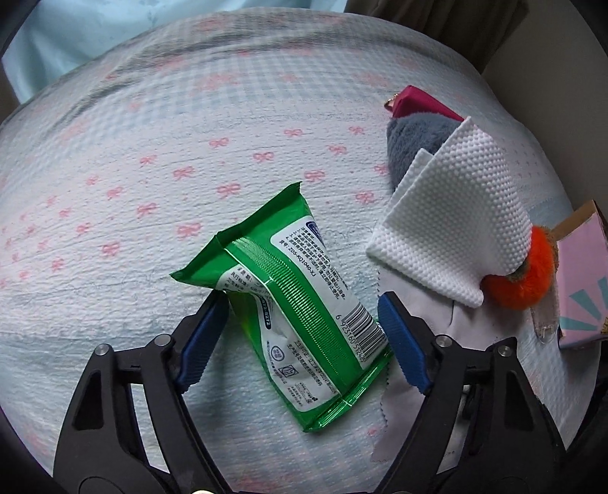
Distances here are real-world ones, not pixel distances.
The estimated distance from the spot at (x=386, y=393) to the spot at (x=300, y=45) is 41.4 cm.
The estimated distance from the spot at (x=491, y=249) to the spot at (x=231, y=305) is 16.2 cm.
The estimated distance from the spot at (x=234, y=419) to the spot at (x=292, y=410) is 3.4 cm.
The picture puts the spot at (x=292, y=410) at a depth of 9.5 cm.
